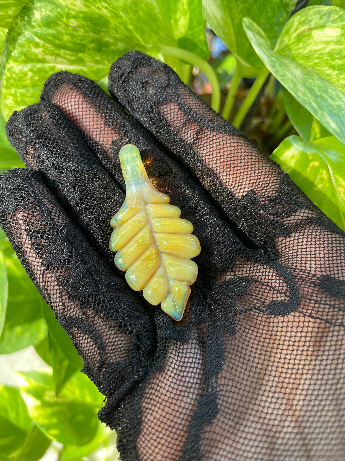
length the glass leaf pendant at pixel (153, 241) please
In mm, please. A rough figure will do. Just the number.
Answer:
51
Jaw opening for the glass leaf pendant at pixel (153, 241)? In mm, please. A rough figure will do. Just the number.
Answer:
23
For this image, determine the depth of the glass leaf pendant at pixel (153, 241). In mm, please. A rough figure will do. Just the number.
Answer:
132
